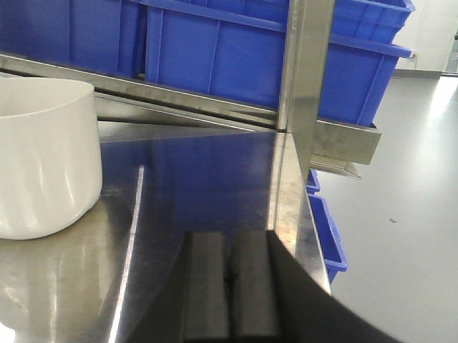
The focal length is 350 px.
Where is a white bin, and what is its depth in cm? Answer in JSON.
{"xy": [43, 158], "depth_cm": 29.1}
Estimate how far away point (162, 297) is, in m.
0.081
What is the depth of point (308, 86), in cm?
57.3
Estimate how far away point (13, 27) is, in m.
0.669
